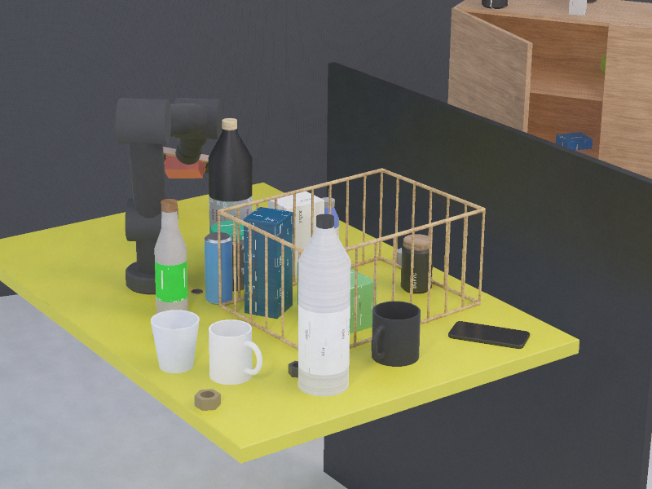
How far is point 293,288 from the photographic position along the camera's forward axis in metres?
3.139

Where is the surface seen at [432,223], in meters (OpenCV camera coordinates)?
(0.197, -0.038, 2.915)

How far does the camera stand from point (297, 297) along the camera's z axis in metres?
3.097

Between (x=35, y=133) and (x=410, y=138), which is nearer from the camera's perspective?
(x=410, y=138)

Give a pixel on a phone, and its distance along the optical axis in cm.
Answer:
[489, 335], 291.7 cm

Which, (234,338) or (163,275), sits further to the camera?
(163,275)

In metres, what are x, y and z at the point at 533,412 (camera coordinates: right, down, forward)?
(0.445, 0.361, 3.385)

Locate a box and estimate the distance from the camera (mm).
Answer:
(284, 231), 2962 mm

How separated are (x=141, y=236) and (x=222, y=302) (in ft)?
0.676

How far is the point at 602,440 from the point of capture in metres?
3.219

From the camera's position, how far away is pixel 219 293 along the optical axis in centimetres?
303.1

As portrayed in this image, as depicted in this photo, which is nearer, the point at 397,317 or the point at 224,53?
the point at 397,317

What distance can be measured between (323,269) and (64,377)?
7.272ft

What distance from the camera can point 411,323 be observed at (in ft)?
9.140

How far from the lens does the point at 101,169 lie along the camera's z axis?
5197 mm

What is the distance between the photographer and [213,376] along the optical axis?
9.004 feet

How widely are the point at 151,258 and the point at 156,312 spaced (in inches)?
5.01

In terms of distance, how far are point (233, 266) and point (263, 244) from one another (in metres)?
0.162

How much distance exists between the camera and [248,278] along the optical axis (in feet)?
9.810
